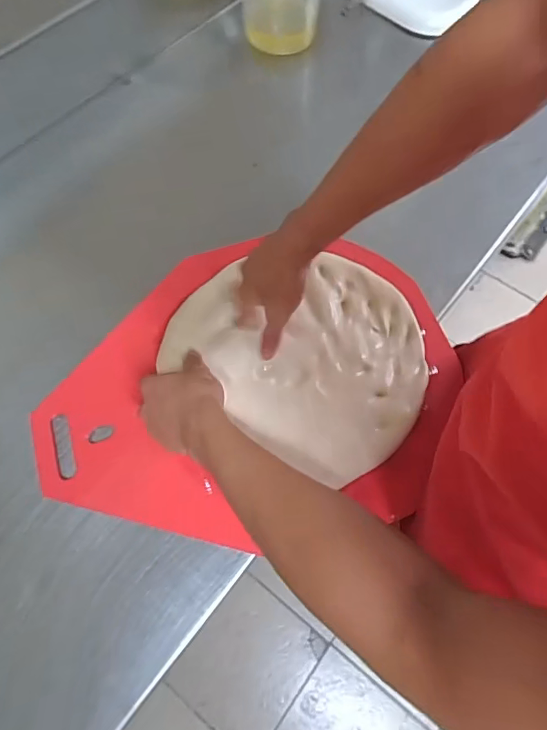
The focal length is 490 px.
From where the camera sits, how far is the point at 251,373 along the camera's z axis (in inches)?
22.26

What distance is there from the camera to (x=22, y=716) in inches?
17.83

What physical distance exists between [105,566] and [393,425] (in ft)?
1.122

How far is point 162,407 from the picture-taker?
0.464 meters

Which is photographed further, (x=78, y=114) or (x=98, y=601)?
(x=78, y=114)

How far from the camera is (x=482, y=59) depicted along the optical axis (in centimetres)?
30.0

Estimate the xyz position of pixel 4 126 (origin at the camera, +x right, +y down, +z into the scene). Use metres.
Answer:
(-0.380, -0.338, 0.701)

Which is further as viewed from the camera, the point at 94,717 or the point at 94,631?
the point at 94,631

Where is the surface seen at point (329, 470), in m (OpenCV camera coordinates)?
(0.061, 0.113, 0.524)

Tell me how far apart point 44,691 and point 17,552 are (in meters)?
0.135

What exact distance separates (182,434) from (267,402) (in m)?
0.137

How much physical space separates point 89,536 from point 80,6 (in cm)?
71.0

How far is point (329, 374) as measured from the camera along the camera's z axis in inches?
22.56

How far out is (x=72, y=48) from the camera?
2.325 ft

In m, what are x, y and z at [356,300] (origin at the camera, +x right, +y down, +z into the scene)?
(0.107, -0.081, 0.617)

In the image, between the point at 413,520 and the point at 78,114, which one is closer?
the point at 413,520

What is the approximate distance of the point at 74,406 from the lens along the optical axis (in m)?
0.571

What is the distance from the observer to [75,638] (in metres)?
0.486

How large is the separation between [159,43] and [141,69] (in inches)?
2.14

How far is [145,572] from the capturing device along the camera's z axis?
510mm

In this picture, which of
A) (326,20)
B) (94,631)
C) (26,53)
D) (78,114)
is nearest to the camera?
(94,631)

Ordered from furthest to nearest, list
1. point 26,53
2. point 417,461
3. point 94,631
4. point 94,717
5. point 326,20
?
point 326,20
point 26,53
point 417,461
point 94,631
point 94,717

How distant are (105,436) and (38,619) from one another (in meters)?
0.187
